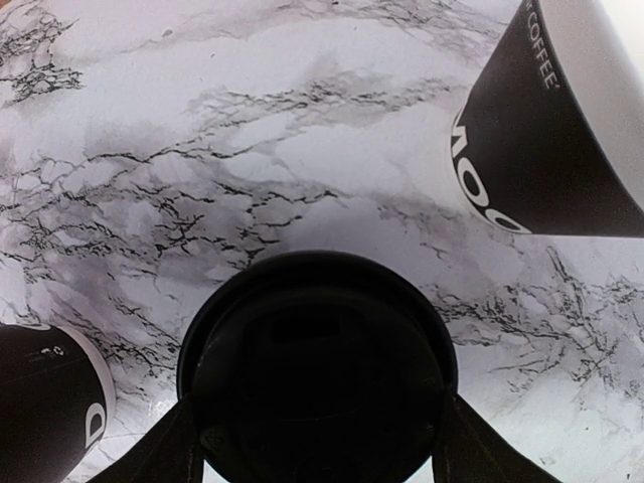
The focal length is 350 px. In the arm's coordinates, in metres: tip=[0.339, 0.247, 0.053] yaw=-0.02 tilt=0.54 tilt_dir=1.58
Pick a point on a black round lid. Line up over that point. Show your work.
Black round lid: at (318, 361)
Spot straight below the gripper: (317, 414)
Gap right in the image ≈ 0.001 m
Gap up in the image ≈ 0.019 m
Image right, in the arm's axes = (cos(yaw), sin(yaw)) = (cos(-0.02), sin(-0.02)) = (1.000, -0.020)
Image up, in the arm's axes = (-sin(yaw), cos(yaw)) = (0.020, 1.000)
Move = gap right × image right + gap up × image up = 0.001 × (1.000, -0.020) + 0.019 × (0.020, 1.000) = (0.001, 0.019) m
Target = tip + move = (0.339, 0.247) + (0.001, 0.019) = (0.340, 0.266) m
Length of the move = √(0.001² + 0.019²) = 0.019 m
Lined up already (within 0.02 m)? 0.019 < 0.02, so yes
